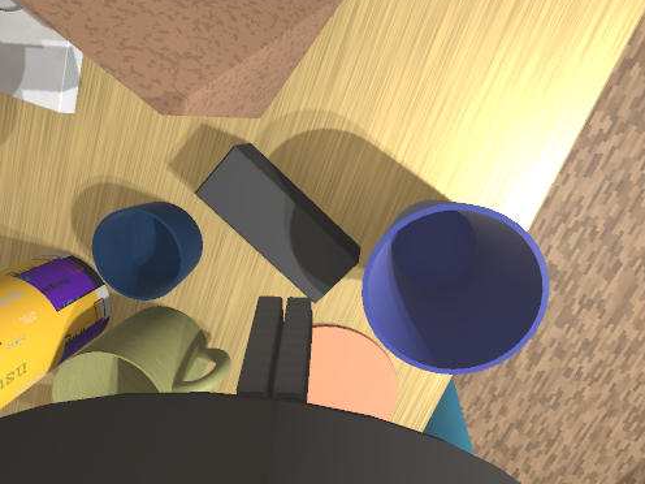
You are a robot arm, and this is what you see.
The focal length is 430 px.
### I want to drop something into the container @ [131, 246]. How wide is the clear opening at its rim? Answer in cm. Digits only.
5.7

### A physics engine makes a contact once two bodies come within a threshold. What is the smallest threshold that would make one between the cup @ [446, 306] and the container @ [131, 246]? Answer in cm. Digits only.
12.1

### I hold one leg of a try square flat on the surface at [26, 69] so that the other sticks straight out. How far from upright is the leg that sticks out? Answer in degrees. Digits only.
0

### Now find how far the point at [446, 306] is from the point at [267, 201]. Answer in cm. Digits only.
12.7

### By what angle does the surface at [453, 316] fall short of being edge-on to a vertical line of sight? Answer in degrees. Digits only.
9

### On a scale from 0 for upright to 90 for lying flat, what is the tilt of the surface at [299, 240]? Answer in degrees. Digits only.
90

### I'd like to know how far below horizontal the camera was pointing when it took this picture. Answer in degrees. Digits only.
73

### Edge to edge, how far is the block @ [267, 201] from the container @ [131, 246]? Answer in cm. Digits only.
2.7

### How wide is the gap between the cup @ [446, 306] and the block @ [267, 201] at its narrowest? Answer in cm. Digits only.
1.2

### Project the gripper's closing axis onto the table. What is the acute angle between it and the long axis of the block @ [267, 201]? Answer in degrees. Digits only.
41

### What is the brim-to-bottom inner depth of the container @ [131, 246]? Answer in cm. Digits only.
3.1

